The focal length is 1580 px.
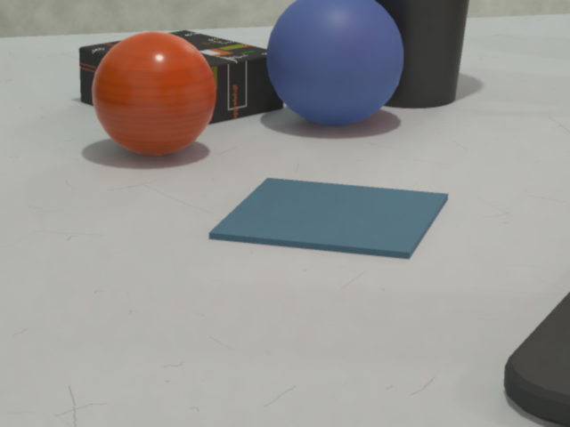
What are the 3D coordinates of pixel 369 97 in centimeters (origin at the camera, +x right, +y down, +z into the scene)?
(4.0, -5.6, 76.0)

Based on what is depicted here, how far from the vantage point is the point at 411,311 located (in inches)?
21.44

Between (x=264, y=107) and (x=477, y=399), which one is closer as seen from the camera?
(x=477, y=399)

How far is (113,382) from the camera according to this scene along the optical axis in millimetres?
486

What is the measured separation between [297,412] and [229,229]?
0.164 metres

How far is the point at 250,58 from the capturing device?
31.33 inches

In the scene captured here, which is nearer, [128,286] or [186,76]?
[128,286]

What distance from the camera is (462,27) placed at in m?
0.821

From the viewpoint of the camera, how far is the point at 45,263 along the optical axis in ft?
1.932

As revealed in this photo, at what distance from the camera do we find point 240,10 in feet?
11.373

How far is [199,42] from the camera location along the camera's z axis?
83.3cm

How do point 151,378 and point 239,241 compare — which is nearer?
point 151,378

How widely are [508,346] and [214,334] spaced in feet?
0.318

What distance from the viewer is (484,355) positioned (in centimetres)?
50.8

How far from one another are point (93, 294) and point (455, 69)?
0.328 meters

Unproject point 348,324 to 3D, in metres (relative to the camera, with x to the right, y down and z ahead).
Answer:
(0.021, 0.037, 0.533)

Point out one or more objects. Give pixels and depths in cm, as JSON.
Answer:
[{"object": "ball", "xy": [335, 60], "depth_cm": 74.7}]

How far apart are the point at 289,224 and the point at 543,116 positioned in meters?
0.230
